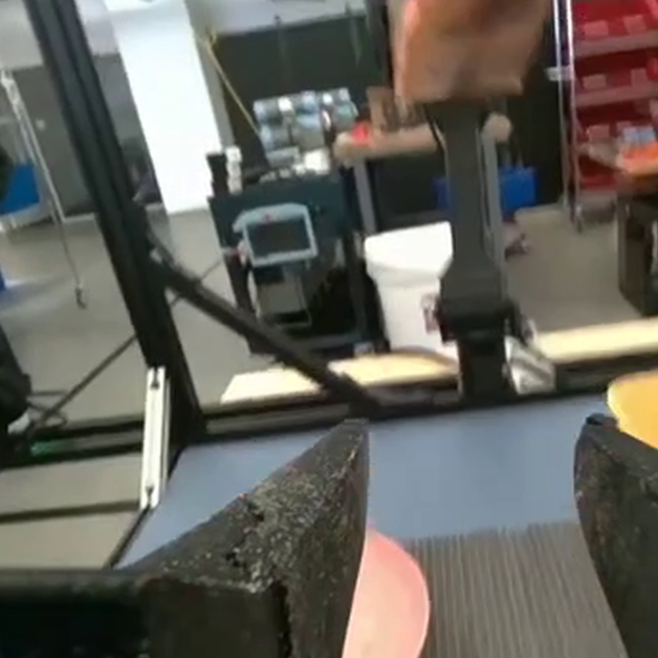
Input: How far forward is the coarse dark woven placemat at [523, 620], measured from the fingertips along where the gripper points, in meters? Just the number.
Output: 0.238
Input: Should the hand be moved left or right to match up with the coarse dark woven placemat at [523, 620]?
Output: right
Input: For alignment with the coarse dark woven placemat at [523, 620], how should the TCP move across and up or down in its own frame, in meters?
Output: 0.070 to the right; 0.283 down
